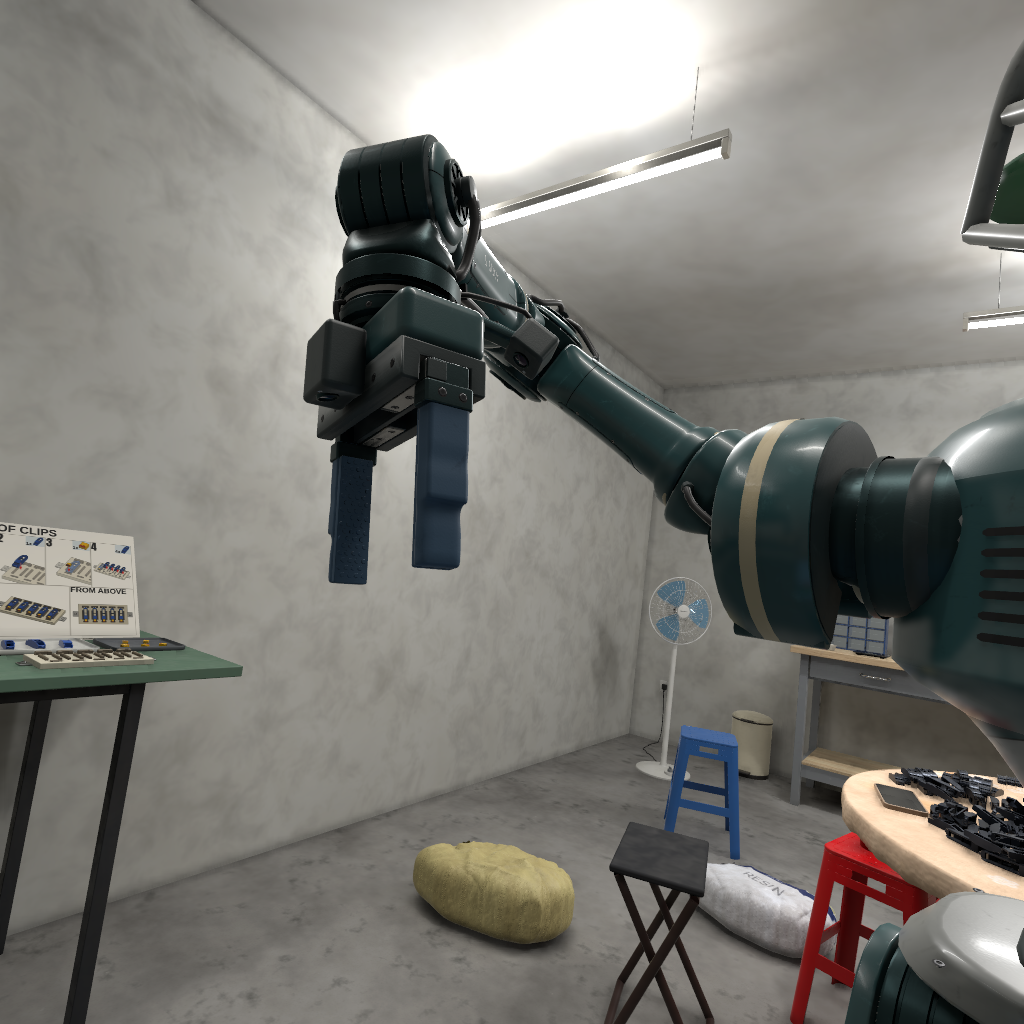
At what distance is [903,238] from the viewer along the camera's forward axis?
2.58 m

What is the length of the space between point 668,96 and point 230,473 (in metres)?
1.90

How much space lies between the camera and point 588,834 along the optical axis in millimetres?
2680

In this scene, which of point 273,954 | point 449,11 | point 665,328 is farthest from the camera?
point 665,328

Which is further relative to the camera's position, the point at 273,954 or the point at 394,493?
the point at 394,493

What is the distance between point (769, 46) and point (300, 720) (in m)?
2.68

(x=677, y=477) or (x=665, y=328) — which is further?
(x=665, y=328)

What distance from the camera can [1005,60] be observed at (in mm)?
1725

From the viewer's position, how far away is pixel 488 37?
6.097ft

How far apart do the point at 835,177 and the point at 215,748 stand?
3.00 m

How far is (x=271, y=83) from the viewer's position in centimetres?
208.0

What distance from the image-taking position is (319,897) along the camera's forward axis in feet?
6.36

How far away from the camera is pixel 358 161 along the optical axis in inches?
13.11

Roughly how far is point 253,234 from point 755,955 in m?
2.85

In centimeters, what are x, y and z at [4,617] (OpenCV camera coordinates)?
(-117.2, 24.4, 140.6)

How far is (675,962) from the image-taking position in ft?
6.01

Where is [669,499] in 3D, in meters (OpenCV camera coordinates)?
(0.135, -0.011, 0.521)

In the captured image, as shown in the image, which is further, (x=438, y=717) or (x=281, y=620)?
(x=438, y=717)

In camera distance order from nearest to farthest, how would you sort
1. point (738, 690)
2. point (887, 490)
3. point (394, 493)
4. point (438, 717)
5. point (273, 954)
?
point (887, 490)
point (273, 954)
point (394, 493)
point (438, 717)
point (738, 690)

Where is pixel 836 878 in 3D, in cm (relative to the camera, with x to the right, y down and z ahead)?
(86.9, 98.2, 163.2)

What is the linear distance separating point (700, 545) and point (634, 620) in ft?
2.46

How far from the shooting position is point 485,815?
274.8 cm

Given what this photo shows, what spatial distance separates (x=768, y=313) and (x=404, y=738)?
293.3 centimetres
